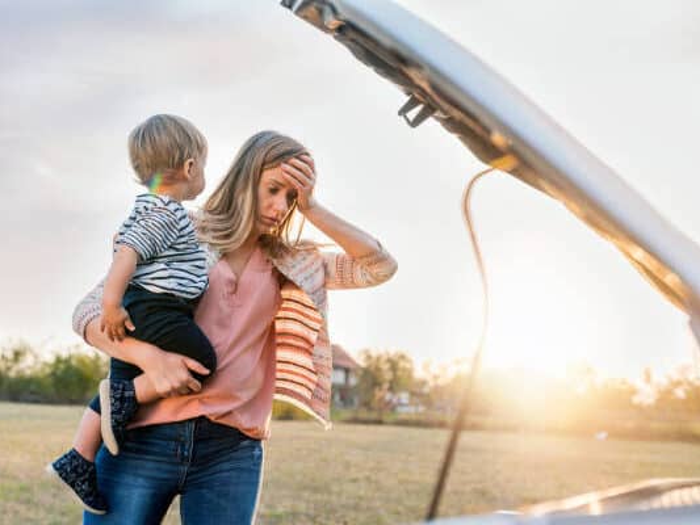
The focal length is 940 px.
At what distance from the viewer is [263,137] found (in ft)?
8.33

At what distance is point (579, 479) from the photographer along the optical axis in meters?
14.2

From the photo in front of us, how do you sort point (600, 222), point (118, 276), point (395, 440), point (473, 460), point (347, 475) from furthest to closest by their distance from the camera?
point (395, 440) > point (473, 460) > point (347, 475) > point (118, 276) > point (600, 222)

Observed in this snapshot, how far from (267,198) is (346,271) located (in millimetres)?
375

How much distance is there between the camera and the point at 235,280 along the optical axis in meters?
2.54

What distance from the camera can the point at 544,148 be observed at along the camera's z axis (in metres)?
1.19

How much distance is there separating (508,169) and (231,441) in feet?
4.14

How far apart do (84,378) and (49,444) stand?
654 inches

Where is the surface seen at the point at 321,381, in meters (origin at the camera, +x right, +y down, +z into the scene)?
(-0.08, 0.34, 2.72)

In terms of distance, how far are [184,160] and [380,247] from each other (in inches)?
24.0

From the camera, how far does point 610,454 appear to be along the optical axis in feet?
67.7

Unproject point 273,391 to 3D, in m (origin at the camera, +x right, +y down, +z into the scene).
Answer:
(-0.21, 0.36, 2.61)

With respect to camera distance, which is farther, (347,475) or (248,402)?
(347,475)

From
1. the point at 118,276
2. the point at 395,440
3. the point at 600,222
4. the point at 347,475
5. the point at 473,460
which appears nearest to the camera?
the point at 600,222

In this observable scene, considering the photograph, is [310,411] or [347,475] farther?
[347,475]

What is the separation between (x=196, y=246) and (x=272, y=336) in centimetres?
36

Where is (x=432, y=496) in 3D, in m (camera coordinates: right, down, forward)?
(0.13, 0.37, 1.46)

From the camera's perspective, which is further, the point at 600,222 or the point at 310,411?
the point at 310,411

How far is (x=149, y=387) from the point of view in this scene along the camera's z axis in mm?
2354

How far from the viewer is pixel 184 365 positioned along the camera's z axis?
7.56ft

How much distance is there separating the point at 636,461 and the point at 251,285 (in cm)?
1778

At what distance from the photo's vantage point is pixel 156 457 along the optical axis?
2.35 meters

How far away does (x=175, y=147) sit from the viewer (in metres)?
2.50
